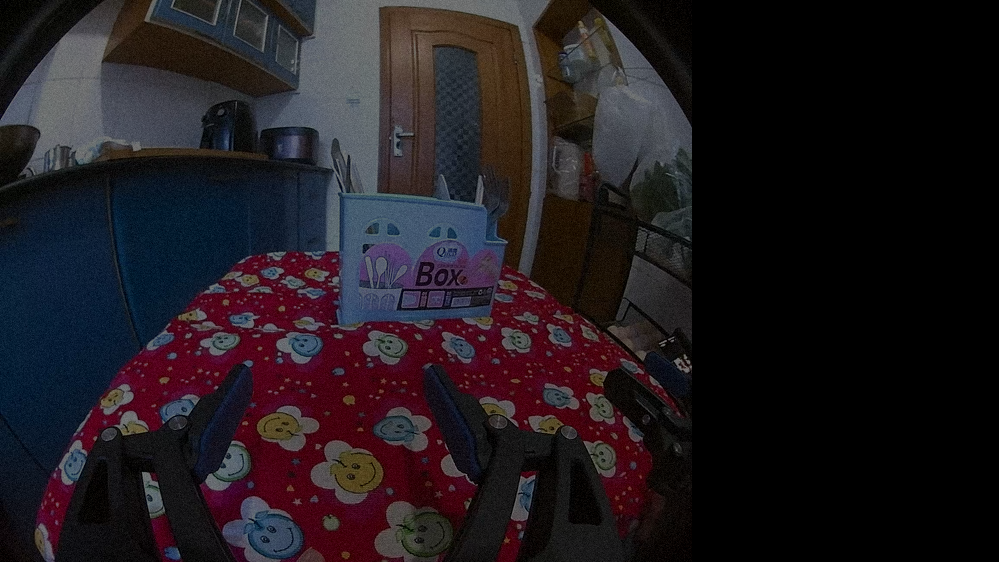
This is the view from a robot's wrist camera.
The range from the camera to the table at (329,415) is 16.7 centimeters.
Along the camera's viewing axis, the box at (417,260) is 24.7 centimeters out.
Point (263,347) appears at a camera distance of 22.3 centimeters.
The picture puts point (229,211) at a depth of 70.3 centimeters.
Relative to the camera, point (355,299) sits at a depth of 26.8 centimeters.
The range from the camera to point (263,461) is 12.7 centimeters.
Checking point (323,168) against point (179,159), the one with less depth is point (179,159).
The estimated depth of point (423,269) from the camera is 25.2 centimeters.
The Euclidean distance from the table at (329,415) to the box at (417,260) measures 16.2 centimeters.
